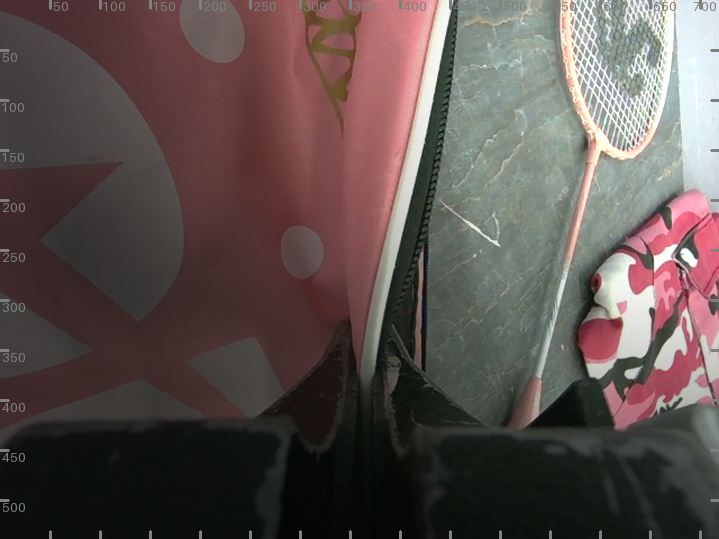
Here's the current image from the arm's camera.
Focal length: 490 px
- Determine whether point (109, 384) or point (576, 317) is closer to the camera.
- Pretty sure it's point (109, 384).
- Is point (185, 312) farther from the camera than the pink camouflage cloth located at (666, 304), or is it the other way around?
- The more distant is the pink camouflage cloth located at (666, 304).
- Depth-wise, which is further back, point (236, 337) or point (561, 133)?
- Probably point (561, 133).
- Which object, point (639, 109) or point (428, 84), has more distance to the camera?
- Looks like point (639, 109).
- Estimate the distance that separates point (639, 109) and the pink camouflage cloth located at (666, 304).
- They're about 193 mm apart.
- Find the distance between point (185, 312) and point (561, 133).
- Looks like 325 mm.
